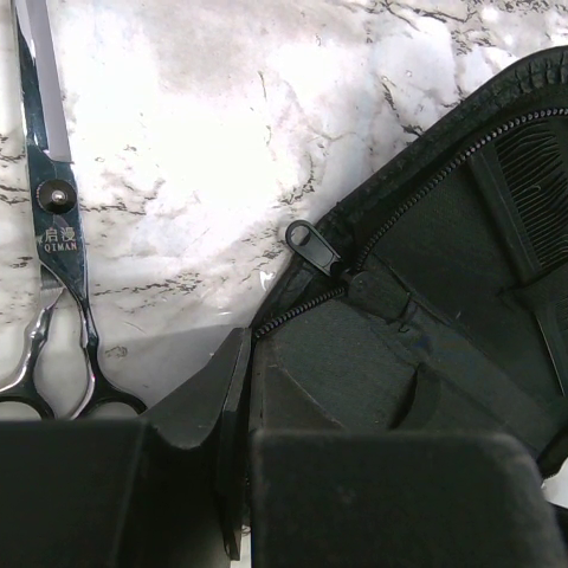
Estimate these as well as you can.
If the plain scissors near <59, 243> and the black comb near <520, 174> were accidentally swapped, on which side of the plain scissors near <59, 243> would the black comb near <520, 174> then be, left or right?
left
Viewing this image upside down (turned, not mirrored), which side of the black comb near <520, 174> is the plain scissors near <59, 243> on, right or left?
right
